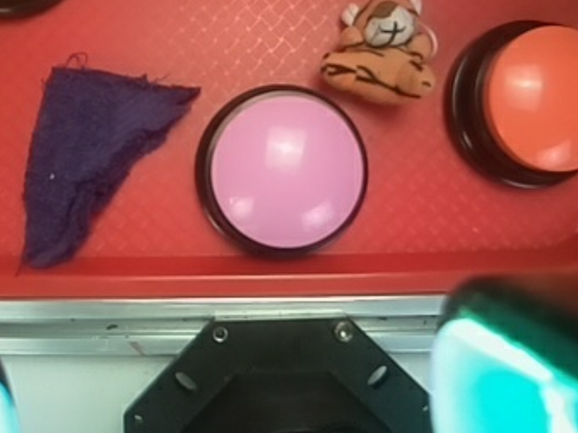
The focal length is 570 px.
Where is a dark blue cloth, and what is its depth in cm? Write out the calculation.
Pixel: (88, 160)
Edge pixels: (38, 119), (121, 184)
Size in pixels = √((121 − 38)² + (184 − 119)²) = 105 px
Physical size ≈ 5.2 cm
Depth = focal length × physical size ÷ size in pixels = 570 × 5.2 ÷ 105 = 28.2 cm
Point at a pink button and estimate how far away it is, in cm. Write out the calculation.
Pixel: (283, 170)
Edge pixels: (197, 171), (366, 171)
Size in pixels = 366 − 197 = 169 px
Physical size ≈ 7.9 cm
Depth = focal length × physical size ÷ size in pixels = 570 × 7.9 ÷ 169 = 26.6 cm
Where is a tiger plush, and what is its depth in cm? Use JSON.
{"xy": [382, 52], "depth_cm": 27.0}
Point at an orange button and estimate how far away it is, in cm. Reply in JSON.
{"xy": [551, 98], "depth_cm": 26.2}
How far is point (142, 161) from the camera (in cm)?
29.1
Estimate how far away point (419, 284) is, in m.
0.278
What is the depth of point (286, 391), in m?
0.238
